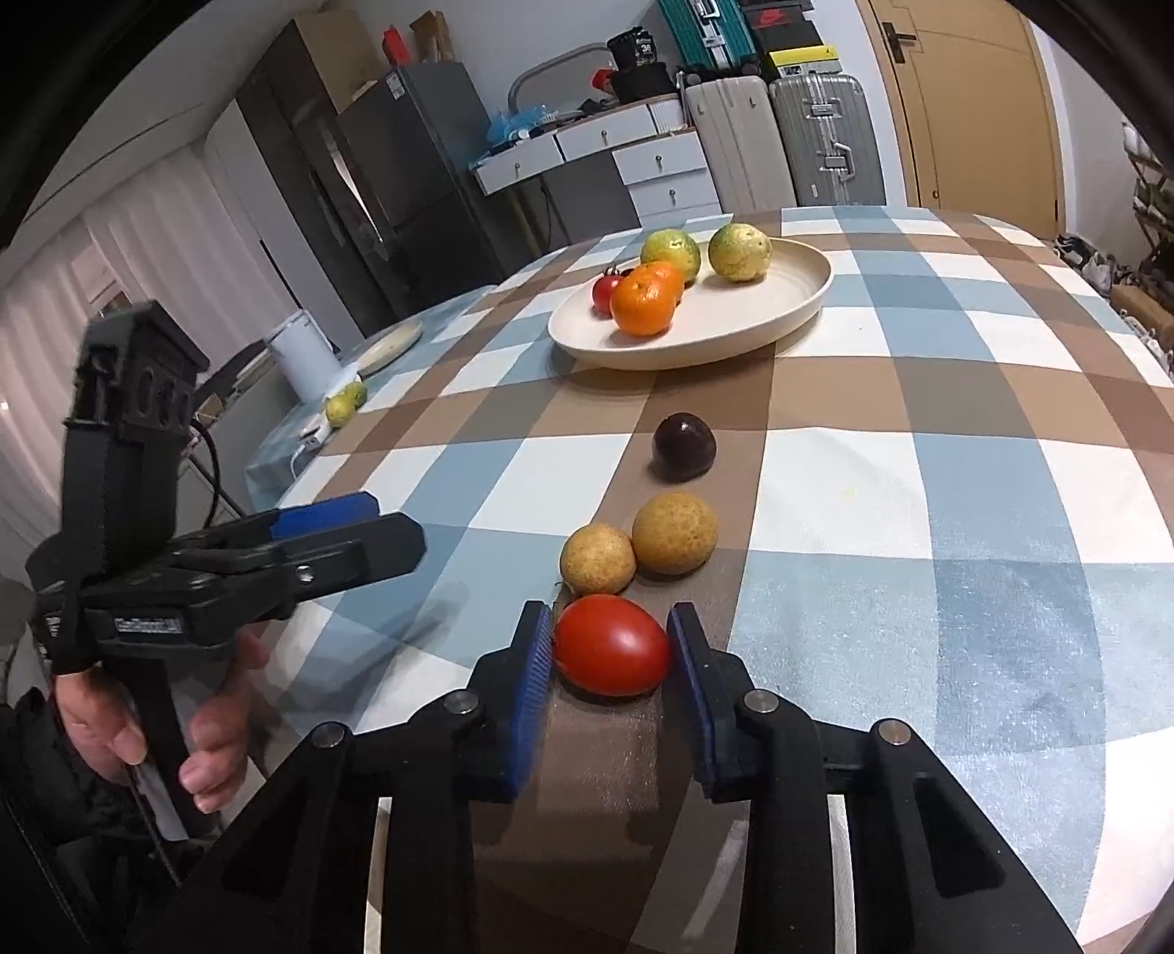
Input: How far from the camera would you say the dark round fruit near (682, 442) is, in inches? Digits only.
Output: 6.9
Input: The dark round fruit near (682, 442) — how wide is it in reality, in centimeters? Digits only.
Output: 2.6
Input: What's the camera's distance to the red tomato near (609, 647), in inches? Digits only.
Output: 4.4
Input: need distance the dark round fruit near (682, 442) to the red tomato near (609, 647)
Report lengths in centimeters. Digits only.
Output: 9.2
